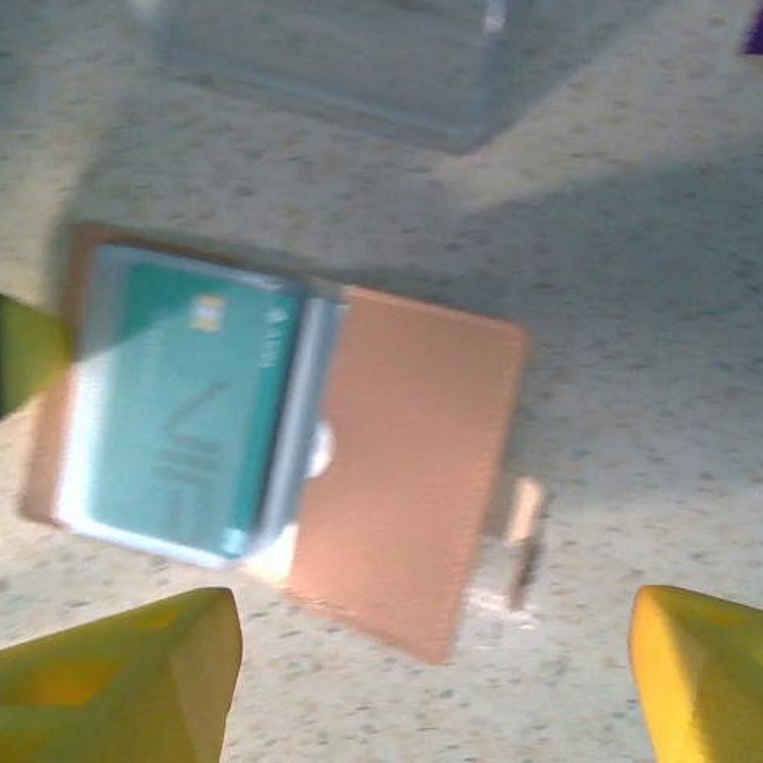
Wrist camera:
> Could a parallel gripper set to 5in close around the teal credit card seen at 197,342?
Yep
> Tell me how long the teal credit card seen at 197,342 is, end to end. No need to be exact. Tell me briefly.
My estimate is 4in.
